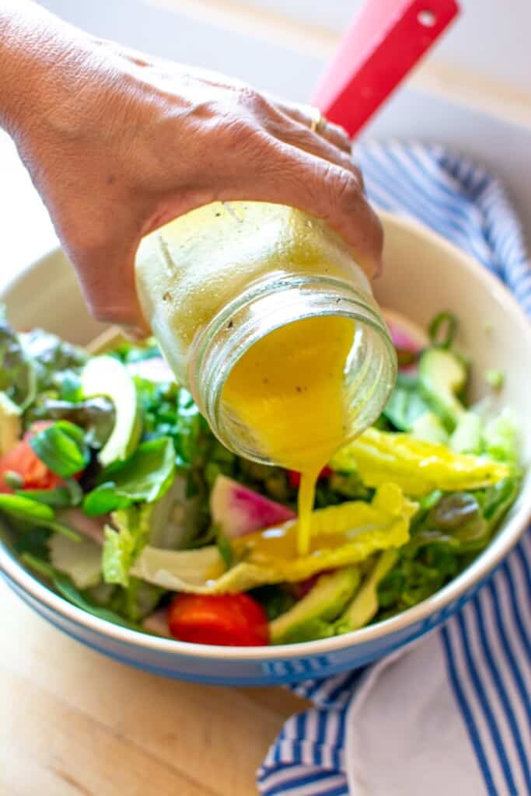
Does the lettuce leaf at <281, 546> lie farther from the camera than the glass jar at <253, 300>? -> yes
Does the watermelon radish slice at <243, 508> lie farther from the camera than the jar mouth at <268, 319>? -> yes
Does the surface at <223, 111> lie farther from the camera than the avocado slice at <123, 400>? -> no
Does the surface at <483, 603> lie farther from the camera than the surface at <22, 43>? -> yes
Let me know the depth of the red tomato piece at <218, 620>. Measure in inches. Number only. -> 22
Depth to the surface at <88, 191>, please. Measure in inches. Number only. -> 20
